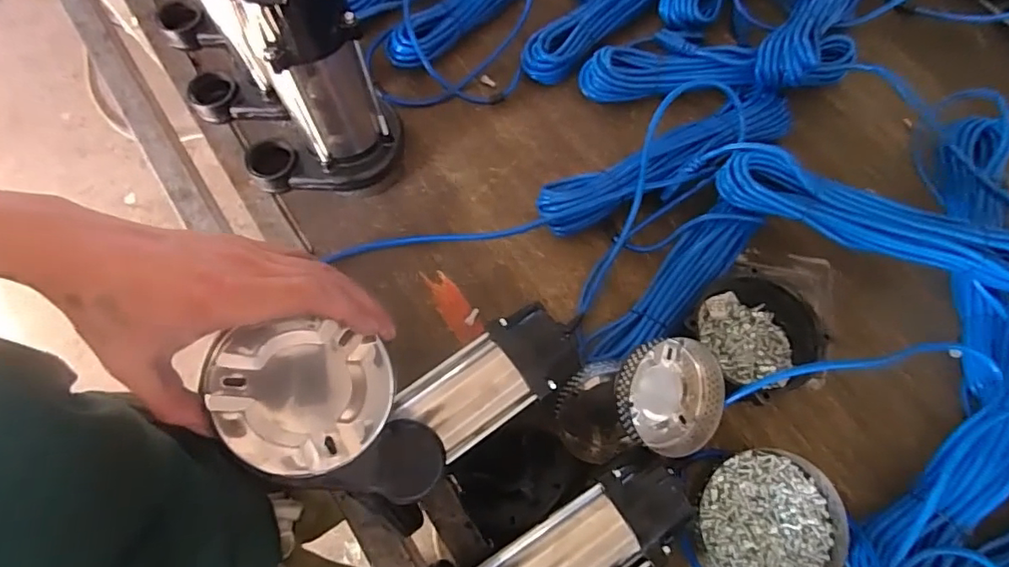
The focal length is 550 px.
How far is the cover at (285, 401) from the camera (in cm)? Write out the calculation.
Edge pixels: (199, 391), (396, 391)
Real span ~ 12.0 cm
Apparent span = 396 - 199 = 197 px
Distance = focal length * real span / apparent span = 550 * 12.0 / 197 = 33.5 cm
